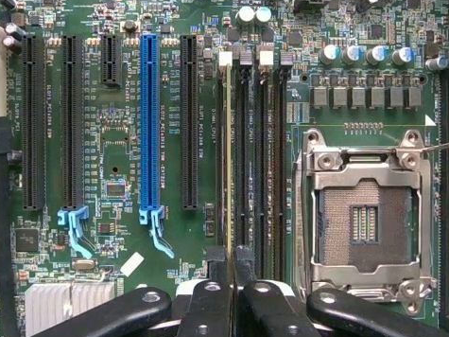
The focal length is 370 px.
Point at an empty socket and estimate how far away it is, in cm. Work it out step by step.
Pixel: (365, 216)
Opposite edges: (316, 215), (431, 216)
Apparent size = √((431 - 316)² + (216 - 215)²) = 115 px
Physical size ≈ 6.5 cm
Distance = focal length × physical size / apparent size = 370 × 6.5 / 115 = 20.9 cm
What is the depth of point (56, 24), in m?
0.20
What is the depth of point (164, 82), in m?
0.20
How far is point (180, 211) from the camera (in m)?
0.20
